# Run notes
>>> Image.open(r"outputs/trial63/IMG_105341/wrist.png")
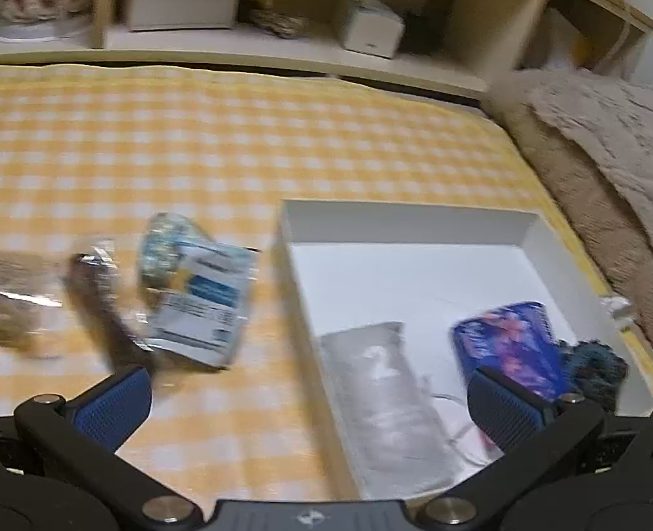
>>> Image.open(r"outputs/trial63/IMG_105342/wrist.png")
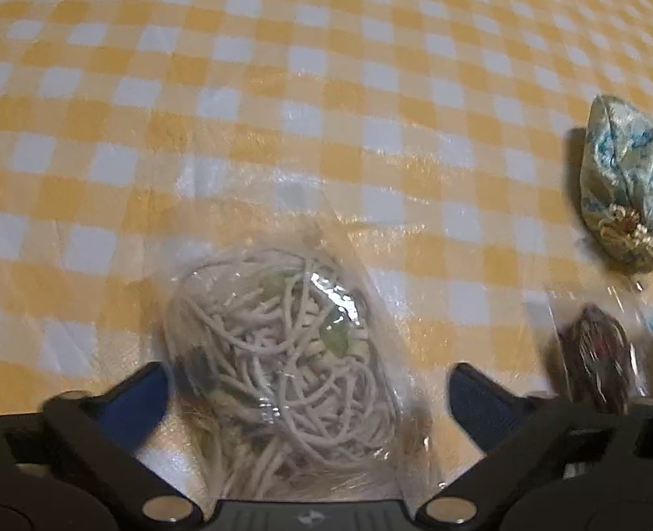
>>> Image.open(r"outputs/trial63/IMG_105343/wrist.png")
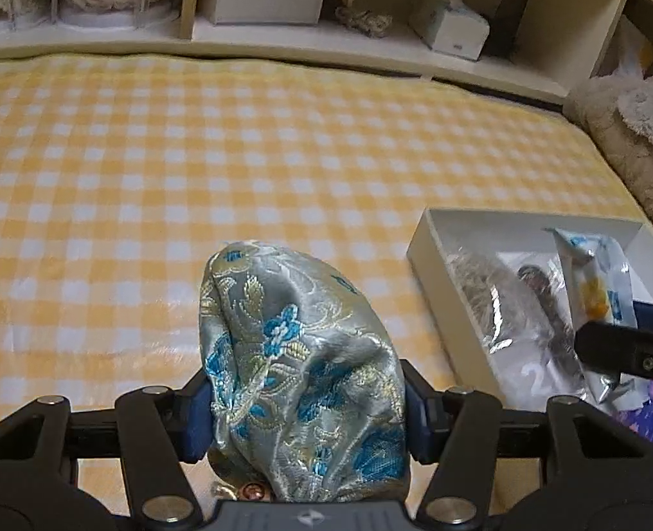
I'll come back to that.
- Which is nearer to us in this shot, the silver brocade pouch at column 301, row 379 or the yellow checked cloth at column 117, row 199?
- the silver brocade pouch
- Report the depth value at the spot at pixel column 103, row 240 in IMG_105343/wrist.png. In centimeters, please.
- 34 cm
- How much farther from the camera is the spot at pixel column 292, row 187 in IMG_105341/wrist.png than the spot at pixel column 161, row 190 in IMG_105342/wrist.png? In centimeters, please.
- 33 cm
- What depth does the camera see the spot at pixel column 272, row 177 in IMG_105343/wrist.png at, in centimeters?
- 45 cm
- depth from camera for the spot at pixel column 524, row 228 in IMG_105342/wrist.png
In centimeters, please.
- 22 cm
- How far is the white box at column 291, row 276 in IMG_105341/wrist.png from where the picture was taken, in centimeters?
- 38 cm
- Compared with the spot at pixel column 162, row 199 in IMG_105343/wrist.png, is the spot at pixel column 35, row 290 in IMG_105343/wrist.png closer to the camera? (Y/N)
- Y
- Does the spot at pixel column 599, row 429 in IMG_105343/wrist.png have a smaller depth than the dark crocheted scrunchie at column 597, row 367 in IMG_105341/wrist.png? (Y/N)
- Y
